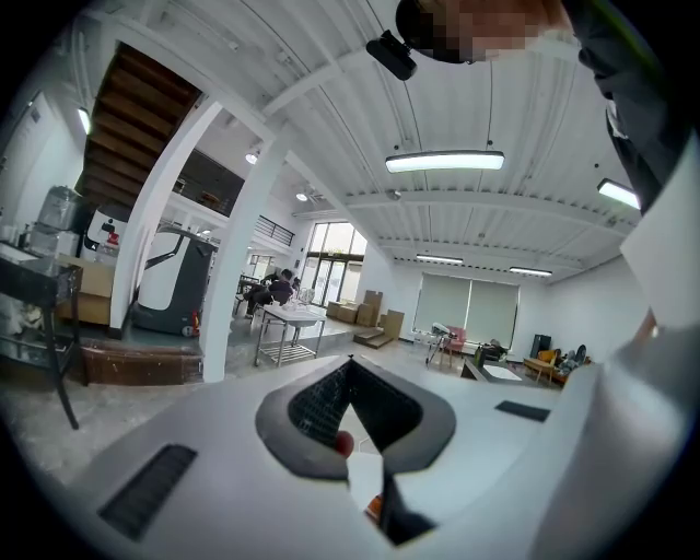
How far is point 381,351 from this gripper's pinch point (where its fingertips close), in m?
4.034

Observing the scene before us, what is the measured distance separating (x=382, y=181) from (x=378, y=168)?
0.238 metres

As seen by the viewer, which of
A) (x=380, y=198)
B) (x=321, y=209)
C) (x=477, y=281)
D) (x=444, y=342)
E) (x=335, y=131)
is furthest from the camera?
(x=321, y=209)

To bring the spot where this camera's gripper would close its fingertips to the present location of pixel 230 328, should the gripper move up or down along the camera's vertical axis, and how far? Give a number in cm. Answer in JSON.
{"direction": "down", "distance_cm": 67.4}

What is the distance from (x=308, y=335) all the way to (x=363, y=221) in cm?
254.4

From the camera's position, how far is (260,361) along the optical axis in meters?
1.829

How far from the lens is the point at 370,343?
3888 mm

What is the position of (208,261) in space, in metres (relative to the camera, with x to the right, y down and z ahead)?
(-1.490, -0.148, 1.430)

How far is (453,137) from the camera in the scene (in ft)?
3.986

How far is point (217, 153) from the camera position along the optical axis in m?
4.165

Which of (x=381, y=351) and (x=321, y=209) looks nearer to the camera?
(x=381, y=351)

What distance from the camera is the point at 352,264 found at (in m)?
5.678

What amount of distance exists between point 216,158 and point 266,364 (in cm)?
726.4

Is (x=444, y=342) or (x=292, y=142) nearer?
(x=292, y=142)

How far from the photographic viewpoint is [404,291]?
5.137 meters

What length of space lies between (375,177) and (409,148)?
71.4 centimetres

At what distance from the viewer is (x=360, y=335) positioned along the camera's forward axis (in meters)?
4.212

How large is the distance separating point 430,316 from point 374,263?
2.551m

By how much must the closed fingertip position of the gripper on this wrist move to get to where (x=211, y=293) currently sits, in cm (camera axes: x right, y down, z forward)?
(-122.8, 10.5, 110.0)

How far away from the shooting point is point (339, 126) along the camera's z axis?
4.742 feet

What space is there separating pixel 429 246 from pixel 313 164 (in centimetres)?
319.3

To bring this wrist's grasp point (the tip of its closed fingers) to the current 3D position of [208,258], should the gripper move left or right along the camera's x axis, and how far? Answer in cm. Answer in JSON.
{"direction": "left", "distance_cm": 149.3}

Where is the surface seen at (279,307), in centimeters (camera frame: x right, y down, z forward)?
(-87.8, 40.4, 196.3)

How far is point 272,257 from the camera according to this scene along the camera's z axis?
6.942m

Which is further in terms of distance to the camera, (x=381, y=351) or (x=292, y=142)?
(x=381, y=351)

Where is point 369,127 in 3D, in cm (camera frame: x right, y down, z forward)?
(21.3, -158.7, 139.7)

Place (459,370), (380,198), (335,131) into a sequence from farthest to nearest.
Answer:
(459,370)
(380,198)
(335,131)
